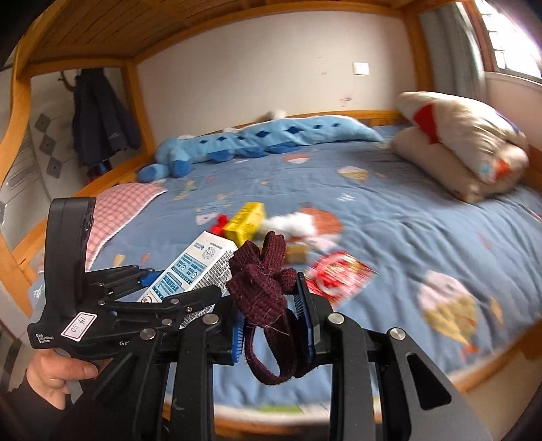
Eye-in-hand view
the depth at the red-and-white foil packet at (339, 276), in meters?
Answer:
0.307
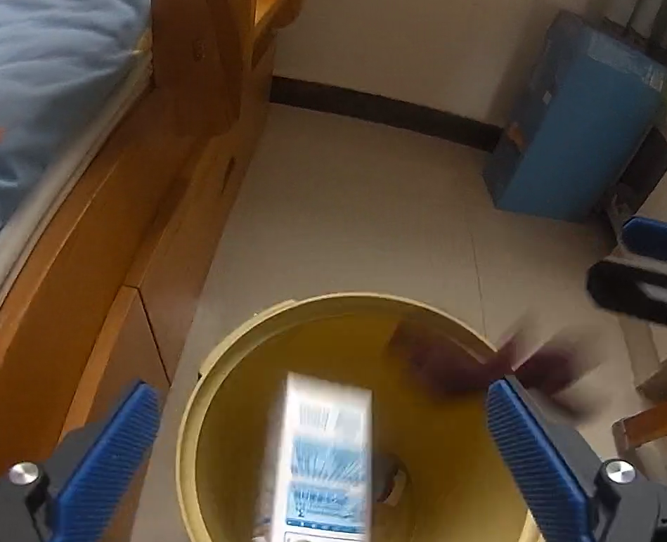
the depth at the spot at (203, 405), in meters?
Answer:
0.283
